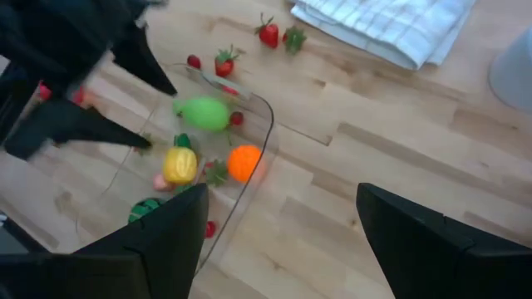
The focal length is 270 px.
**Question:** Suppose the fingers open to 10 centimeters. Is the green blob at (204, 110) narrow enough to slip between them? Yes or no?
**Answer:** yes

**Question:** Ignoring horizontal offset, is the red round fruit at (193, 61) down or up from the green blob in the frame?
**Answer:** up

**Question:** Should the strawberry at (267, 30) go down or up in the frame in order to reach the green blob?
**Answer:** down

